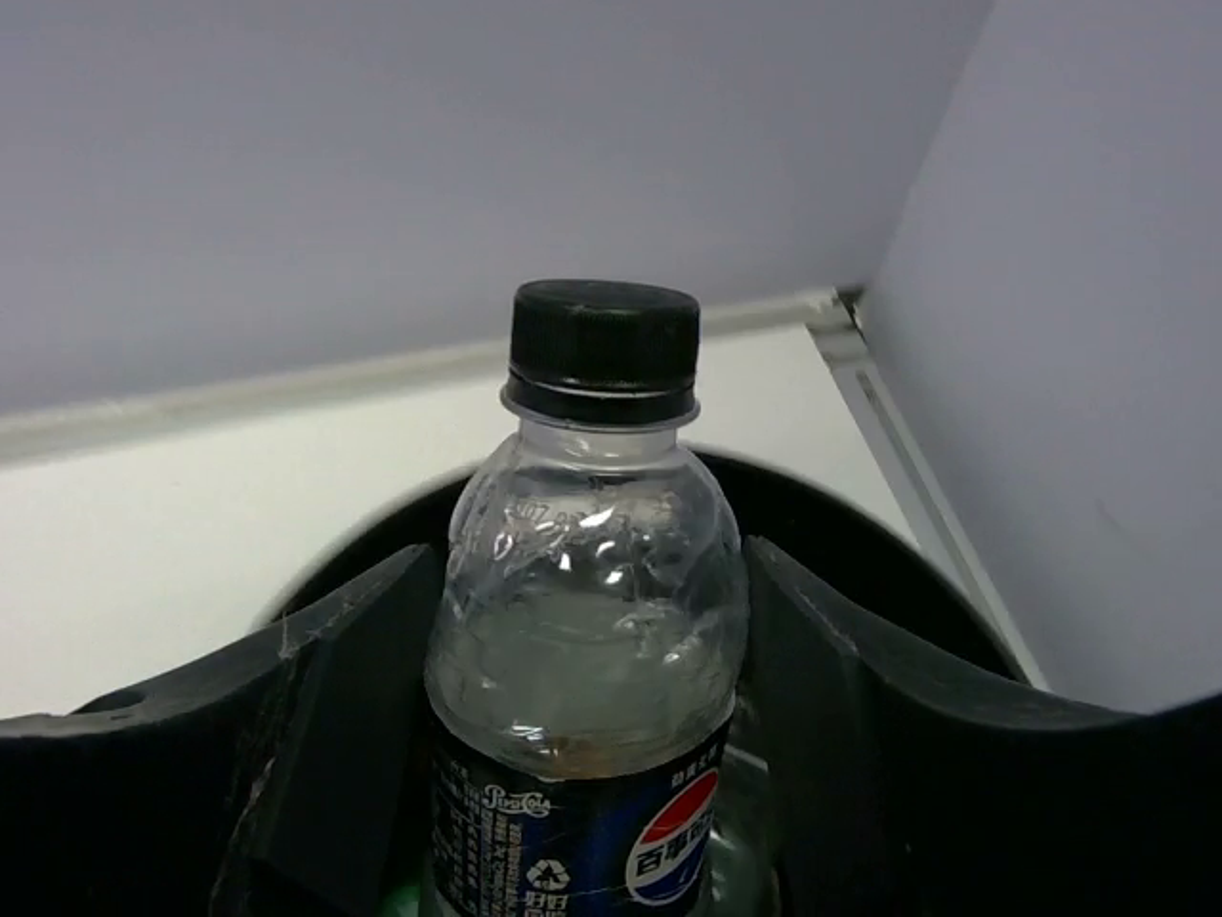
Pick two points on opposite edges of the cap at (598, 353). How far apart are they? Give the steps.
Real size: about 3.1 cm
Edges: (512, 346), (695, 361)
Size in the image = sqrt((695 - 512)^2 + (361 - 346)^2) = 184 px
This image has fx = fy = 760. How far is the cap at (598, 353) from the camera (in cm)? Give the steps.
Depth = focal length * real size / size in the image = 760 * 3.1 / 184 = 12.8 cm
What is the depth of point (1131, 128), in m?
0.342
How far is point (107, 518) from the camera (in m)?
0.460
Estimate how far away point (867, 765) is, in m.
0.079
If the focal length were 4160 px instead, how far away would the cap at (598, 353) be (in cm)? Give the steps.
Depth = focal length * real size / size in the image = 4160 * 3.1 / 184 = 70.1 cm
